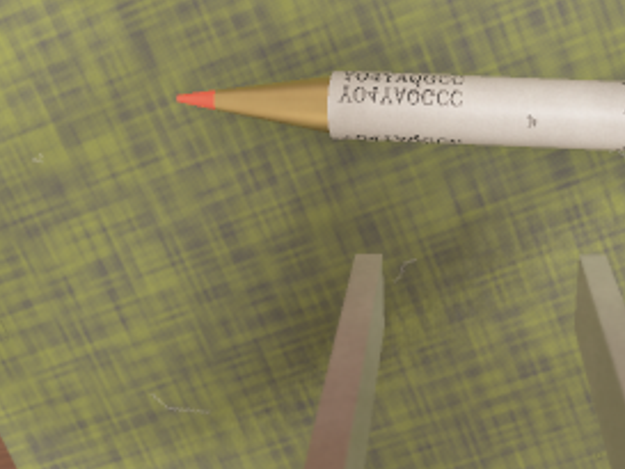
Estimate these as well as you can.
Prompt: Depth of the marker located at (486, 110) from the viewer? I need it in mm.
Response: 211 millimetres

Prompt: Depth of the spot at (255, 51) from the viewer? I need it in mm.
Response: 239 millimetres

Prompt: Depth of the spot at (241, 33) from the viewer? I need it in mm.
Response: 238 millimetres

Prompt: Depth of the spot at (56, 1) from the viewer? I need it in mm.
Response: 247 millimetres

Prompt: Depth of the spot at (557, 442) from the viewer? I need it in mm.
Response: 249 millimetres

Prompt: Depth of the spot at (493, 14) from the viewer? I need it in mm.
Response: 222 millimetres

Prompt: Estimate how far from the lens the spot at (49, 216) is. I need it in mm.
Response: 265 millimetres

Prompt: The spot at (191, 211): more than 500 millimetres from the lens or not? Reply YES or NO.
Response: NO

